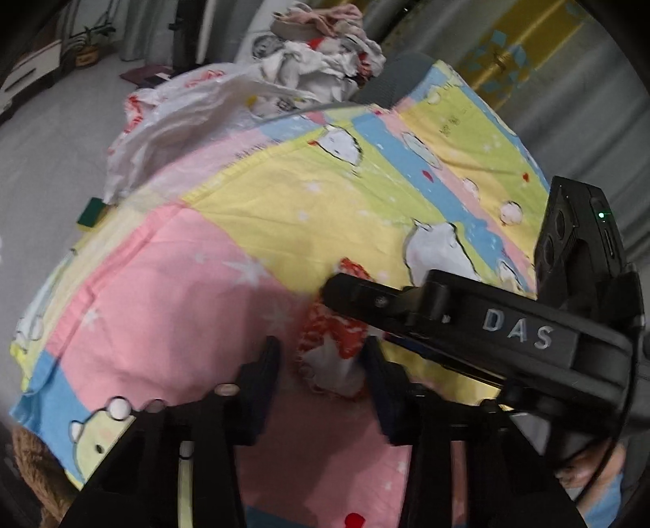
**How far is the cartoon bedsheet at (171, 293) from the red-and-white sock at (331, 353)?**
approx. 8.4 centimeters

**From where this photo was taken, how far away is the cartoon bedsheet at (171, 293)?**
approx. 11.0 centimeters

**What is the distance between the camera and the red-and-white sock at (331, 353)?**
approx. 10.6 centimeters

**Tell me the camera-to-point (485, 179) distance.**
approx. 47.2 centimeters

